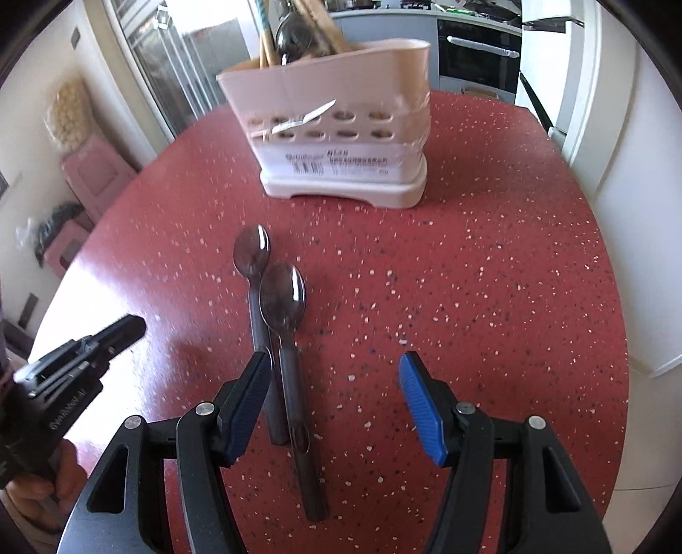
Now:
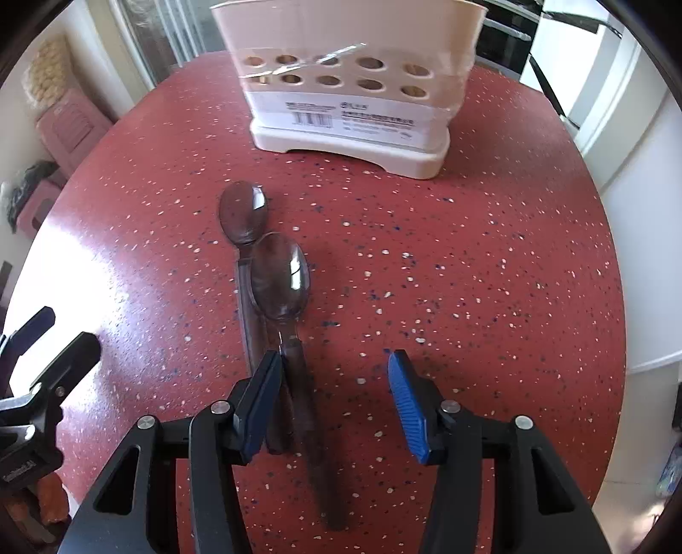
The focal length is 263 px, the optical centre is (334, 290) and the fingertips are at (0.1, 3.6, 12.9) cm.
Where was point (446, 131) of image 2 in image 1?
[423, 163]
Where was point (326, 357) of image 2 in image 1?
[322, 358]
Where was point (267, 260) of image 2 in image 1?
[273, 284]
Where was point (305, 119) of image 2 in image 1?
[302, 168]
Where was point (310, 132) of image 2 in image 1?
[307, 179]
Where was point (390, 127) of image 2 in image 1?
[369, 167]
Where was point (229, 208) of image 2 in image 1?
[244, 245]
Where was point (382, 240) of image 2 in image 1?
[369, 262]
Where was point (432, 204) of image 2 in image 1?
[413, 228]
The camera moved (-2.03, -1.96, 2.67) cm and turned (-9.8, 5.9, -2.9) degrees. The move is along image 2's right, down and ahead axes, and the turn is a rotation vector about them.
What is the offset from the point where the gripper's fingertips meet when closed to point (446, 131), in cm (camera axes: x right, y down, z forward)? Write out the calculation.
Match in image 1: (423, 163)
Lens distortion: too large to triangulate
Depth ≈ 14.0 cm
Right of the camera ≈ 7.5 cm
Down from the camera ≈ -10.6 cm
Offset = (right, down, depth) - fingertips = (7.5, -10.6, 14.0) - (0.1, 3.6, 12.9) = (7.4, -14.2, 1.1) cm
Would closing now pinch that exact spot? no
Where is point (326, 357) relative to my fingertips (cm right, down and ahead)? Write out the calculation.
Match in image 1: (322, 358)
Lens distortion: small
Without the rotation = (322, 358) rotated by (9.8, -5.9, 2.9) degrees = (293, 311)
Shift in y = 311 - 357 = -46 px
Pixels from centre = 311 - 290 = 21 px
Depth = (focal length * move down - pixels from centre * move ahead) / shift = (263 * (-1.96) - 21 * 2.67) / (-46) = (-515.48 - 56.07) / (-46) = -571.55 / (-46) = 12.4 cm
Right of the camera = (x - centre x) * depth / focal length = (326 - 334) * 12.4 / 263 = -0.4 cm
Down from the camera = (y - centre y) * depth / focal length = (357 - 290) * 12.4 / 263 = 3.2 cm
Offset = (right, down, depth) - fingertips = (-0.4, 3.2, 12.4) - (0.1, 3.6, 12.9) = (-0.5, -0.4, -0.5) cm
Would closing now pinch that exact spot? yes
